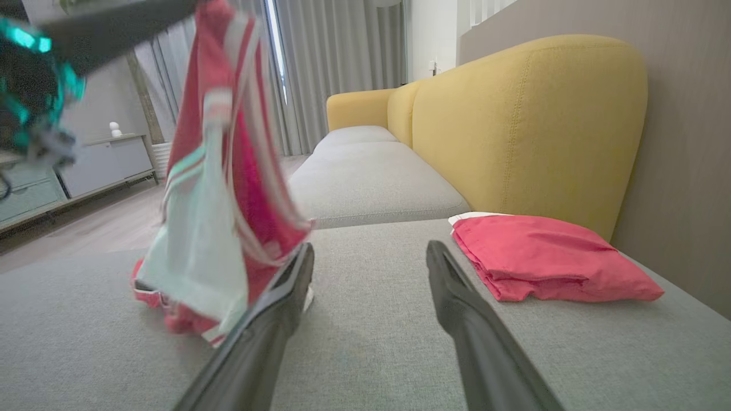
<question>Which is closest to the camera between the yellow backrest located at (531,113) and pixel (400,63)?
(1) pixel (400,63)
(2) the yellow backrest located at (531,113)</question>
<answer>2</answer>
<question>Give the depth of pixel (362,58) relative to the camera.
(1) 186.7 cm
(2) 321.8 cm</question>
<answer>2</answer>
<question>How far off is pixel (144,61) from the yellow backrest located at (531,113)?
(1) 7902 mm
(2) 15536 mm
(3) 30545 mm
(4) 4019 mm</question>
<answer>4</answer>
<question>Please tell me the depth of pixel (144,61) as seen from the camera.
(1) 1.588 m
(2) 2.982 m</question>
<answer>2</answer>
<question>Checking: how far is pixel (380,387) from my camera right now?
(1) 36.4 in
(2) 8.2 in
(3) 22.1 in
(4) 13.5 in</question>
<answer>2</answer>
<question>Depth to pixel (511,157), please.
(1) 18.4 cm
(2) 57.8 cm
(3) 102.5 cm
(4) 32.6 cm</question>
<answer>2</answer>
